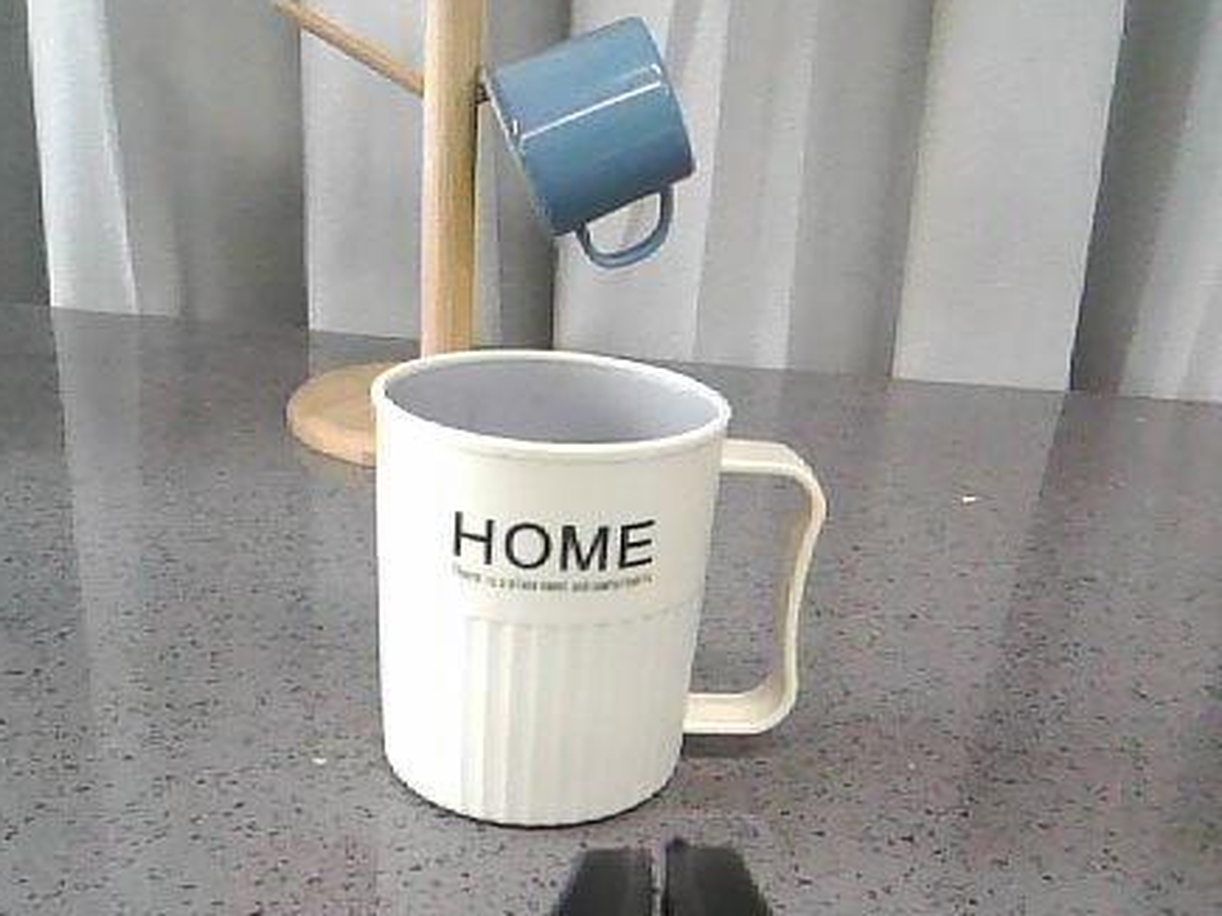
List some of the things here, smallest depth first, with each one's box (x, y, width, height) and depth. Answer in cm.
1. white mug: [374, 351, 452, 475]; 29.0 cm
2. blue mug: [483, 17, 211, 250]; 53.1 cm

